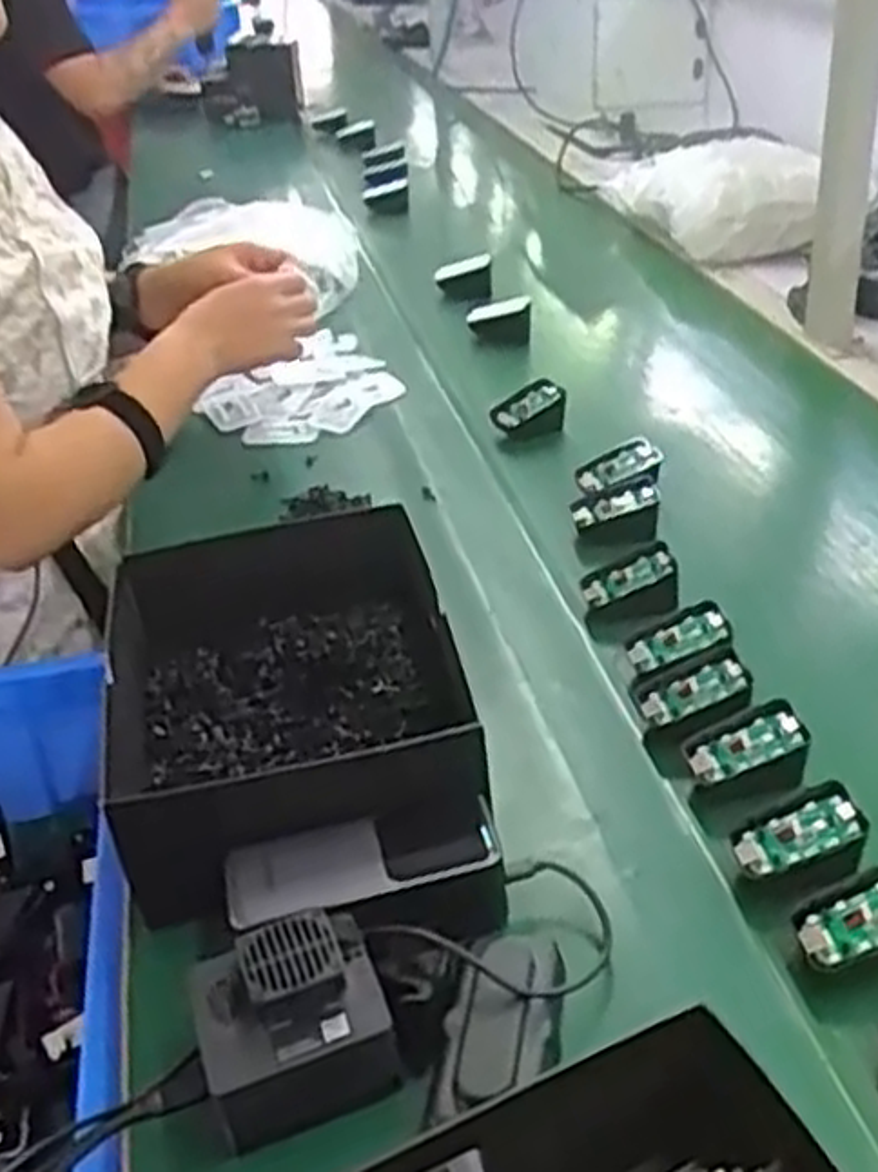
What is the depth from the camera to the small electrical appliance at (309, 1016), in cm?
51.9
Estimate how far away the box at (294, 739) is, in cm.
69.6
